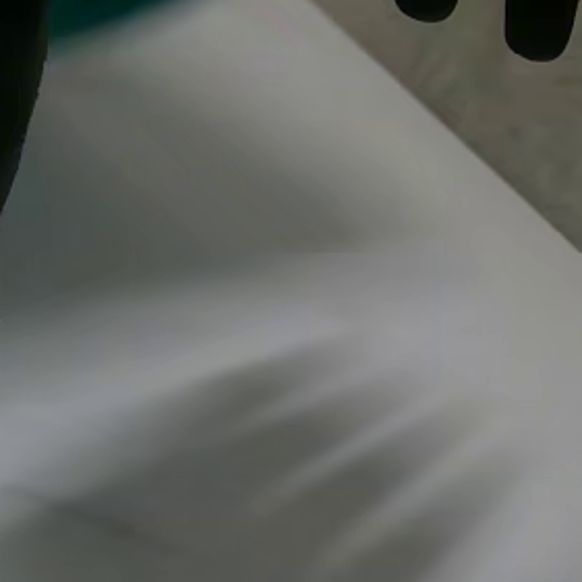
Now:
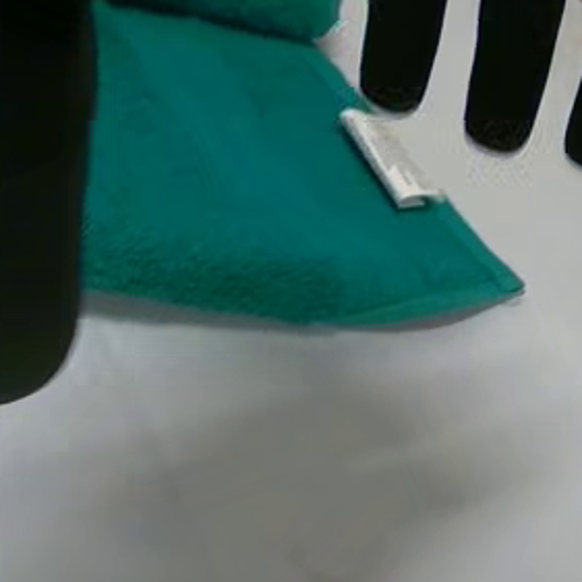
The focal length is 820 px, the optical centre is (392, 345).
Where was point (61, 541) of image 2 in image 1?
out of view
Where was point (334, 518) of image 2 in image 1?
[26, 431]
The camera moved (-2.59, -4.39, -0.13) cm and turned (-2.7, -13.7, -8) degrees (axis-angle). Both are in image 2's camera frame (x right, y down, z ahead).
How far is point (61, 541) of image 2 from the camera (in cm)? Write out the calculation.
Same point in image 1: out of view, so can't triangulate
Estimated depth ~ 17.5 cm
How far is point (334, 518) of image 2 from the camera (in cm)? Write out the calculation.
Same point in image 1: (26, 431)
Lens distortion: small
With the camera's turn undone = (26, 431) rotated by (2.7, 13.7, 8) degrees = (237, 352)
Disparity in y = 352 - 518 = -166 px
Pixels from centre = 352 - 345 = 7 px
Depth = (focal length * move down - pixels from centre * move ahead) / disparity = (820 * (-4.39) - 7 * (-0.13)) / (-166) = (-3599.8 - (-0.91)) / (-166) = -3598.89 / (-166) = 21.7 cm
